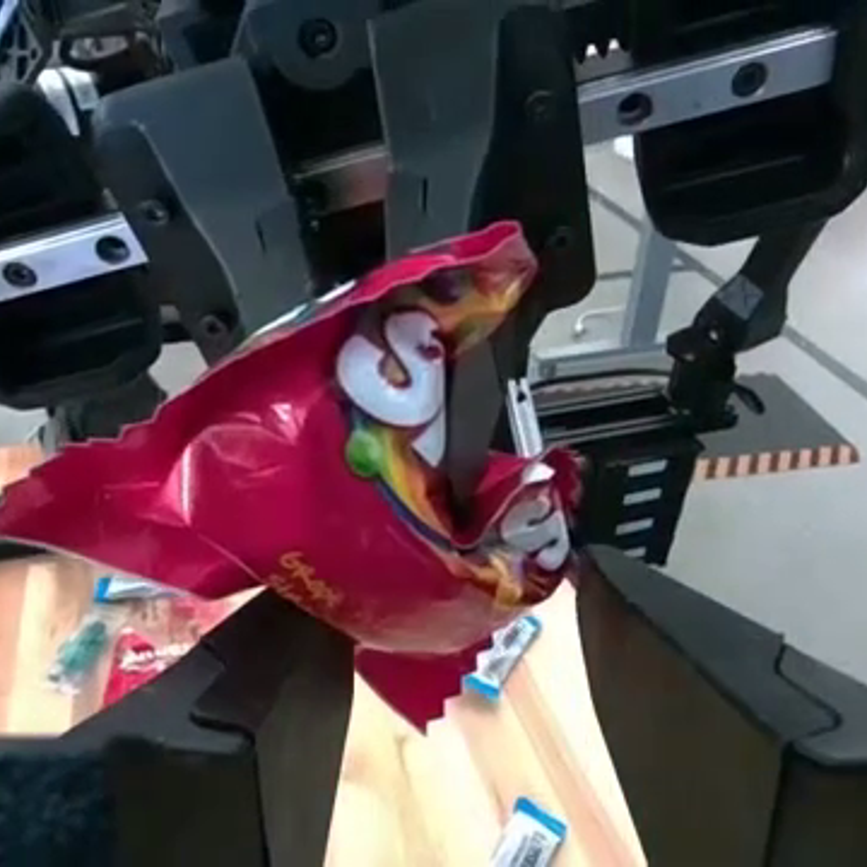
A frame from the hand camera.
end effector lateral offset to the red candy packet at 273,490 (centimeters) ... 2.1 left
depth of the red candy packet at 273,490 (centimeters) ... 6.5
